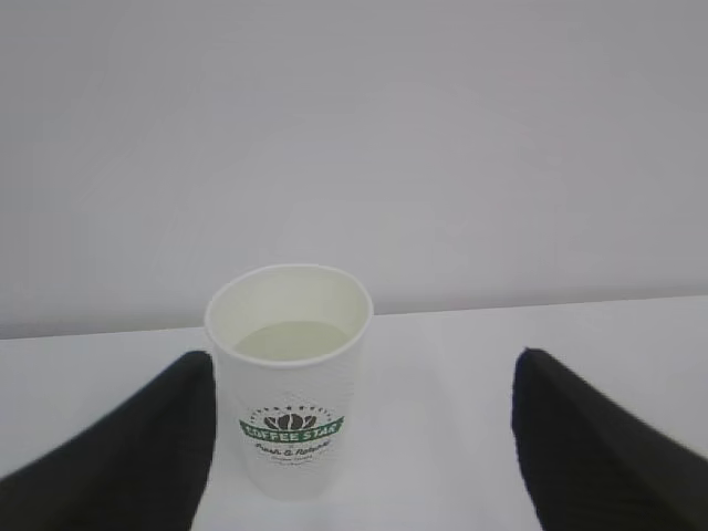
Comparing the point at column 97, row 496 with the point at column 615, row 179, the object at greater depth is the point at column 615, row 179.
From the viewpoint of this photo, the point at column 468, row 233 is 0.47 m away.
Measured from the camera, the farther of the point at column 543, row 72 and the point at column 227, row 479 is the point at column 543, row 72.
